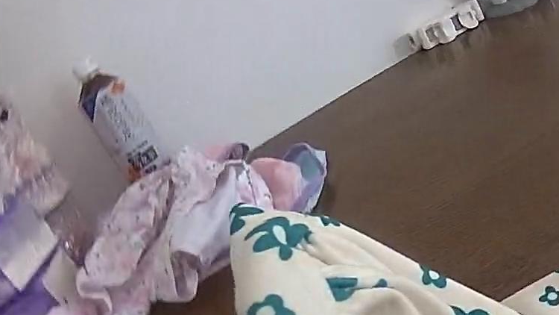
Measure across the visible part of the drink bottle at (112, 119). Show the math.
Real size ≈ 6.0 cm
Edges: (97, 131), (139, 102)
Size in the image = √((139 - 97)² + (131 - 102)²) = 51 px
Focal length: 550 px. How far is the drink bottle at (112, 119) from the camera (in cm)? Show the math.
Depth = focal length × real size / size in the image = 550 × 6.0 / 51 = 64.7 cm
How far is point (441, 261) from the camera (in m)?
0.344
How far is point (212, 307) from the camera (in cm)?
43.2
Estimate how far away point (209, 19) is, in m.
0.654
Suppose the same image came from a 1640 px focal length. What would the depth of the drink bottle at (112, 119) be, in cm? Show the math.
Depth = focal length × real size / size in the image = 1640 × 6.0 / 51 = 192.9 cm
